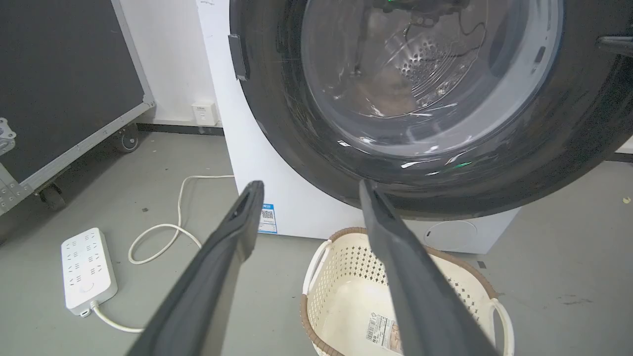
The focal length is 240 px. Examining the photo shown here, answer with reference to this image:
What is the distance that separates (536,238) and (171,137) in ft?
4.698

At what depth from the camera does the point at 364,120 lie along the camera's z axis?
444mm

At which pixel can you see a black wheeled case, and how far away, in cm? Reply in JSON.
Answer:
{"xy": [65, 73], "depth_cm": 68.9}

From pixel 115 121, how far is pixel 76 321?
69.6 centimetres

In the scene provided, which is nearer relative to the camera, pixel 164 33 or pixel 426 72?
pixel 426 72

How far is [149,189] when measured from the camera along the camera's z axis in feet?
2.756

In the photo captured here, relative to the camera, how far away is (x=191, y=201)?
78.5 centimetres

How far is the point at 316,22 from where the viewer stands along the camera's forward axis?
35.3 cm

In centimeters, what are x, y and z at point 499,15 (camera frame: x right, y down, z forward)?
(25.2, -21.6, 31.7)

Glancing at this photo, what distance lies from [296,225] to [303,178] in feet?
0.623

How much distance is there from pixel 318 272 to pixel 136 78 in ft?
3.508

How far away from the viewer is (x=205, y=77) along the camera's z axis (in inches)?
38.69

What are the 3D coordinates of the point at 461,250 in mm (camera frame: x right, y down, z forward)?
(359, 193, 590)

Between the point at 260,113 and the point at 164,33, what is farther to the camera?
the point at 164,33

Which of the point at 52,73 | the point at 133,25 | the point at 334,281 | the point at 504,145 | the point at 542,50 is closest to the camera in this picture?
the point at 542,50

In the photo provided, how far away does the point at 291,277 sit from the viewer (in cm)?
57.4

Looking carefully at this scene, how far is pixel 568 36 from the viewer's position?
0.274 meters

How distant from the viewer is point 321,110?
42.3 cm

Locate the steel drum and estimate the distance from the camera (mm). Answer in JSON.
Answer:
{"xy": [425, 65], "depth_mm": 383}
